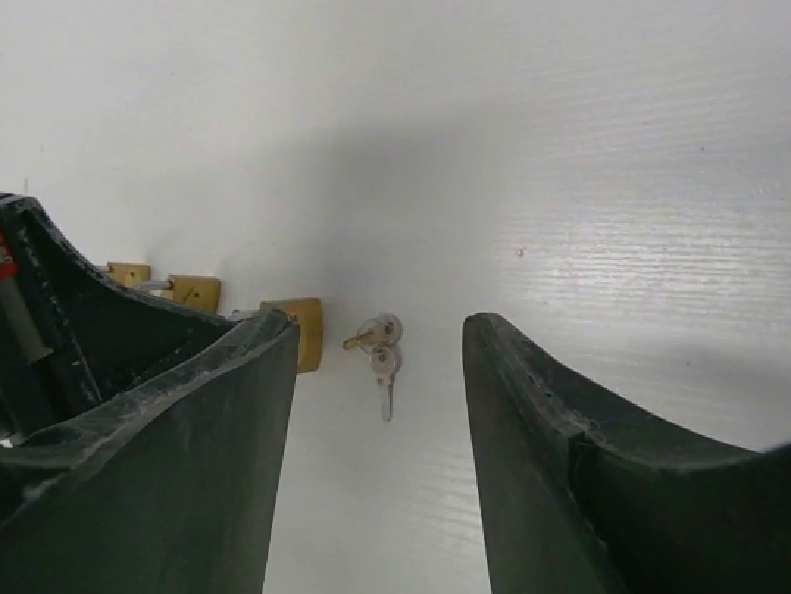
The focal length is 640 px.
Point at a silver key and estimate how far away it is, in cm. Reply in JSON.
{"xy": [385, 355], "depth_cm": 29.5}
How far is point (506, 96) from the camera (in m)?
0.273
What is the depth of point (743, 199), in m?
0.216
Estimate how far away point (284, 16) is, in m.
0.357
